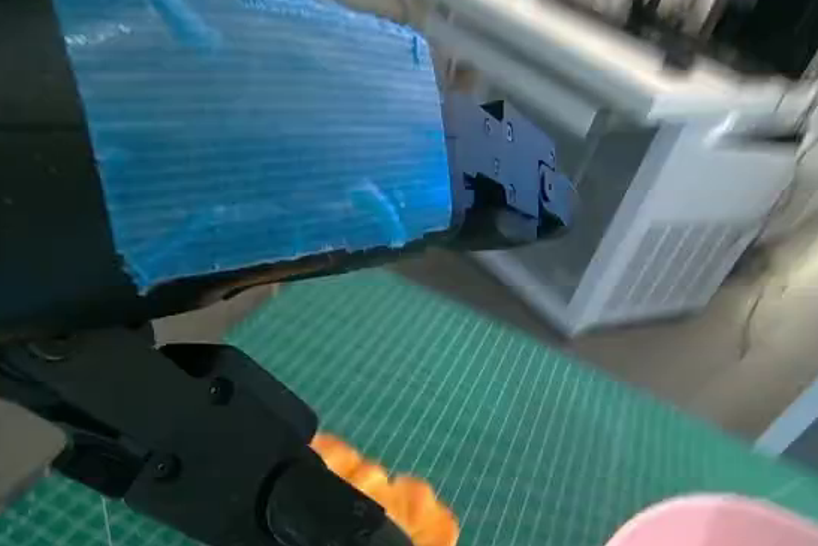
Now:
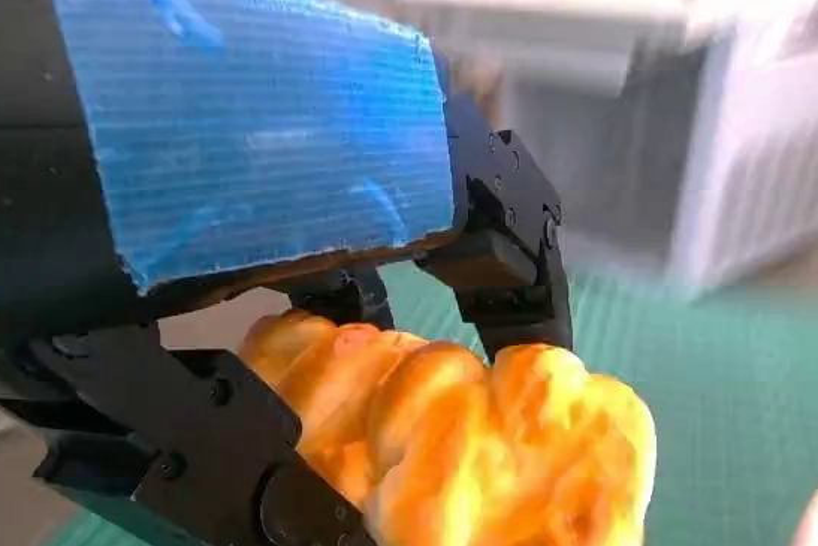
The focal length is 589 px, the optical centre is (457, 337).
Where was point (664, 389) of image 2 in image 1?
[535, 437]
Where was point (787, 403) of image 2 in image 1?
[614, 468]
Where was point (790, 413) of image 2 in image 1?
[614, 477]
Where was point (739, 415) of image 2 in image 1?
[580, 470]
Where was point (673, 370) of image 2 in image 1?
[546, 423]
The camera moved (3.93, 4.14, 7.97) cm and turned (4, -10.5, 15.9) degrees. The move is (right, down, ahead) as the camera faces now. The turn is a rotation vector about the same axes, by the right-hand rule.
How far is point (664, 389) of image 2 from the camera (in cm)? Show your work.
Match in image 1: (535, 437)
Lens distortion: small
Without the rotation = (535, 437) rotated by (-4, 10.5, -15.9) degrees = (682, 443)
Shift in y = 443 - 389 = 54 px
Pixels from centre = 443 - 337 = 106 px
Depth = (focal length × move down - pixels from centre × move ahead) / shift = (589 × 4.14 - 106 × 7.97) / 54 = (2438.46 - 844.82) / 54 = 1593.64 / 54 = 29.5 cm
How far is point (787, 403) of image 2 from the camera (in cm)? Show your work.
Match in image 1: (614, 468)
Lens distortion: small
Without the rotation = (614, 468) rotated by (-4, 10.5, -15.9) degrees = (779, 454)
Shift in y = 454 - 403 = 51 px
Pixels from centre = 454 - 337 = 117 px
Depth = (focal length × move down - pixels from centre × move ahead) / shift = (589 × 4.14 - 117 × 7.97) / 51 = (2438.46 - 932.49) / 51 = 1505.97 / 51 = 29.5 cm
